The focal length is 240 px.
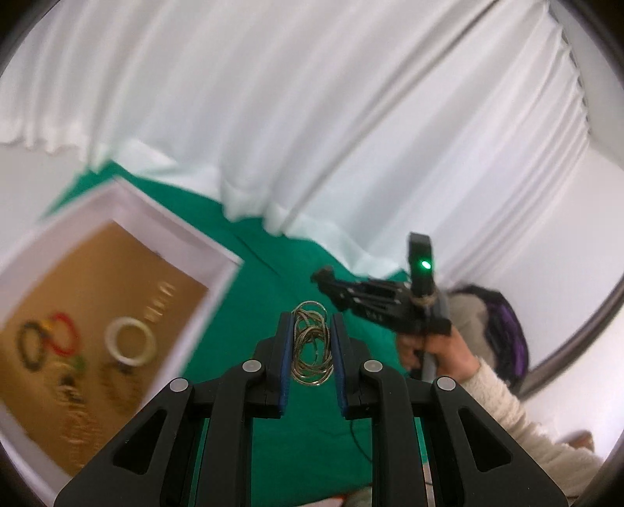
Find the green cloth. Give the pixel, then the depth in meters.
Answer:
[250, 273], 0.511 meters

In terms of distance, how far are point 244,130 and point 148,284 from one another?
377mm

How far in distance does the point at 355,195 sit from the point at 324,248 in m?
0.197

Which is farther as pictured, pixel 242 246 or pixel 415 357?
pixel 242 246

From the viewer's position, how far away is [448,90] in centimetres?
41.2

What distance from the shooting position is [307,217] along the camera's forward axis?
62.7 cm

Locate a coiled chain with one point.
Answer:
(312, 351)

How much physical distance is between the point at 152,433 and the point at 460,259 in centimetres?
114.6

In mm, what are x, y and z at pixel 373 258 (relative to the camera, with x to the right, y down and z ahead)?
(200, -8, 721)

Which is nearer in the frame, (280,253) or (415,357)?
(415,357)

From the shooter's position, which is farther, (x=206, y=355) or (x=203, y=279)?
(x=203, y=279)

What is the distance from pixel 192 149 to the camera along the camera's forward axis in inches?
18.55

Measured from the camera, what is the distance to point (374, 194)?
24.23 inches

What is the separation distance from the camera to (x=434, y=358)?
22.5 centimetres

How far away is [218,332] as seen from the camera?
1.229 ft

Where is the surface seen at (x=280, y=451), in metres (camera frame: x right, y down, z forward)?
(-0.042, 0.287, 0.274)

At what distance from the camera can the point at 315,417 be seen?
1.145 ft

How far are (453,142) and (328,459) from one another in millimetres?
787

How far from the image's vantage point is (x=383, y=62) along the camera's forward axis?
0.373 m
